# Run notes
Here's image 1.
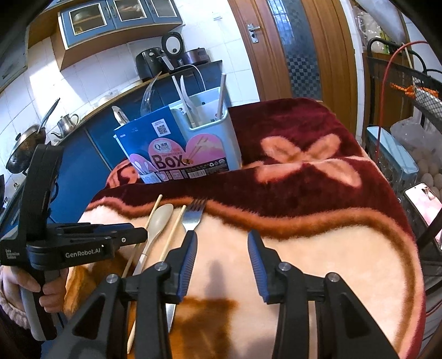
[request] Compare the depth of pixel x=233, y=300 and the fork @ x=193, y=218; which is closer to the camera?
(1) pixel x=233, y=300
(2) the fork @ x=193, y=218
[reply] (1)
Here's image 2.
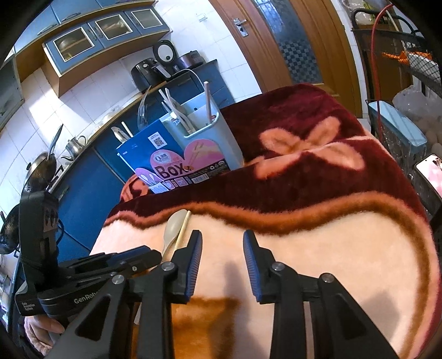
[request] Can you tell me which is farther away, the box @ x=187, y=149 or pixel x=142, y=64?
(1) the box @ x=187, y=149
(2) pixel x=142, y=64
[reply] (2)
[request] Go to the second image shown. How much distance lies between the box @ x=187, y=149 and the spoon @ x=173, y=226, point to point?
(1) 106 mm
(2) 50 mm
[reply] (1)
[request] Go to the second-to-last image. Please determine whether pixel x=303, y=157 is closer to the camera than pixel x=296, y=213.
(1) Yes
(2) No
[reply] (2)
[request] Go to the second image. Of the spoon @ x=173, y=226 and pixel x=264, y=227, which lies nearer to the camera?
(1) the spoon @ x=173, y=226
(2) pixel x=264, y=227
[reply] (2)
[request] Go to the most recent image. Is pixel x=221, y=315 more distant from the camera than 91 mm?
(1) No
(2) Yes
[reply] (2)
